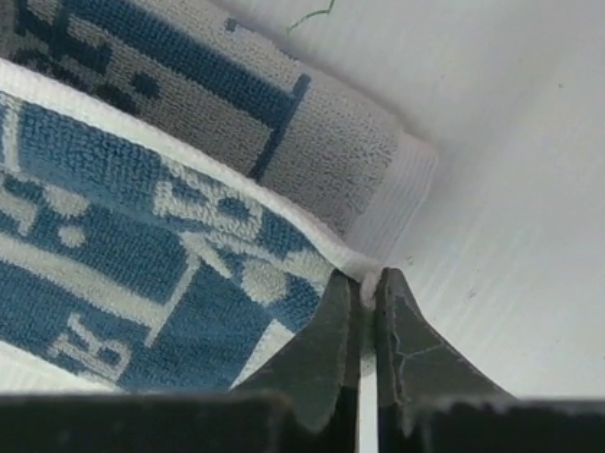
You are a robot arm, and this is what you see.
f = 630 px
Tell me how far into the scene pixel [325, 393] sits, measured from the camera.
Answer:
It's roughly 7.8 cm from the lens.
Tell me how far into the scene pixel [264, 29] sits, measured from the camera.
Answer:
It's roughly 17.9 cm from the lens.
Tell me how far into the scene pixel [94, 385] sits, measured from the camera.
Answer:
It's roughly 21.1 cm from the lens.
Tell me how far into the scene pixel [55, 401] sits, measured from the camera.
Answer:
It's roughly 3.7 cm from the lens.
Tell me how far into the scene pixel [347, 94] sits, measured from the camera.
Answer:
It's roughly 17.9 cm from the lens.
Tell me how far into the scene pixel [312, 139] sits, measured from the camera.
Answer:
It's roughly 18.0 cm from the lens.
